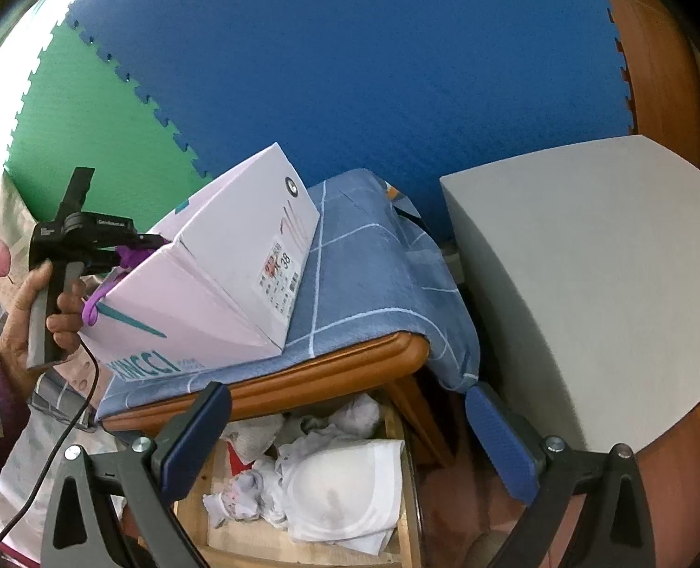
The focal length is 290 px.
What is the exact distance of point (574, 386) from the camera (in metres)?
0.117

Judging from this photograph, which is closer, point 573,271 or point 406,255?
point 573,271

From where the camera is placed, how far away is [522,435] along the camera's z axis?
2.59 inches

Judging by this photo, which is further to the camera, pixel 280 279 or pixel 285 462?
pixel 285 462

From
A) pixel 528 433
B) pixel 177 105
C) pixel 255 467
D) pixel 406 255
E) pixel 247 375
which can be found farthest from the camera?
pixel 177 105

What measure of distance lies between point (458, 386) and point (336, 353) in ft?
0.470

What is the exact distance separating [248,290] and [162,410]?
0.171 metres

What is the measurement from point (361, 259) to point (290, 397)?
125mm

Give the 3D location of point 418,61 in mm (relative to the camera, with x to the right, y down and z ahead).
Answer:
(110, -362, 347)

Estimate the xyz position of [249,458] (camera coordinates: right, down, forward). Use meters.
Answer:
(-0.138, 0.238, 0.319)

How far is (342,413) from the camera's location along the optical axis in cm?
32.7

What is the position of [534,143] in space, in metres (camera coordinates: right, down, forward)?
(0.353, -0.275, 0.411)

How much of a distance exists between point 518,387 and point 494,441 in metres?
0.222

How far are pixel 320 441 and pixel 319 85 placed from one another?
51.9cm

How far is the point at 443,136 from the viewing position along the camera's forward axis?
1.419 ft

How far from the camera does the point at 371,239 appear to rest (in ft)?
0.852

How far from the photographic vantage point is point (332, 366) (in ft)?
0.587

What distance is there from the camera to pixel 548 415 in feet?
0.508

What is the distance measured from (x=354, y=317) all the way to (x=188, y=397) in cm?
16.6

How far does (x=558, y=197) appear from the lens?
0.236 meters

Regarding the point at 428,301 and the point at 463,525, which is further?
the point at 463,525

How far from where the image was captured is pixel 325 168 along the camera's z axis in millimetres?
489

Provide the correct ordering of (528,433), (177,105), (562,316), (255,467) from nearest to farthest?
(528,433)
(562,316)
(255,467)
(177,105)
